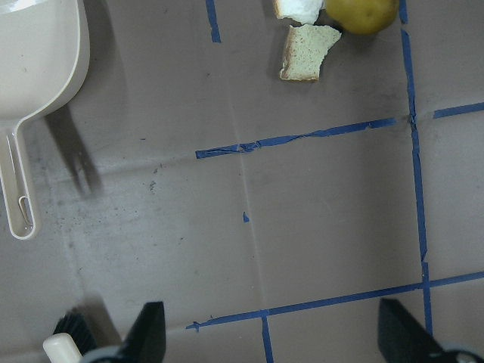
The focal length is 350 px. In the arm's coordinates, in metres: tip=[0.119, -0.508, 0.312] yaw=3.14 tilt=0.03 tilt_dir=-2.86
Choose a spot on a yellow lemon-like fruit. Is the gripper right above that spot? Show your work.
Yellow lemon-like fruit: pixel (361, 17)
Where the gripper would land: (246, 200)
Error right in the image ≈ 0.134 m
Error up in the image ≈ 0.214 m
Image right, in the arm's axes = (cos(yaw), sin(yaw)) = (cos(3.14), sin(3.14)) = (-1.000, 0.002)
Image up, in the arm's axes = (-sin(yaw), cos(yaw)) = (-0.002, -1.000)
Move = error right * image right + error up * image up = 0.134 * (-1.000, 0.002) + 0.214 * (-0.002, -1.000) = (-0.134, -0.214) m
Goal = tip + move = (0.119, -0.508) + (-0.134, -0.214) = (-0.015, -0.722) m
Distance to move = sqrt((-0.134)^2 + (-0.214)^2) = 0.252 m
Lined up (within 0.02 m)? 0.252 >= 0.02, so no
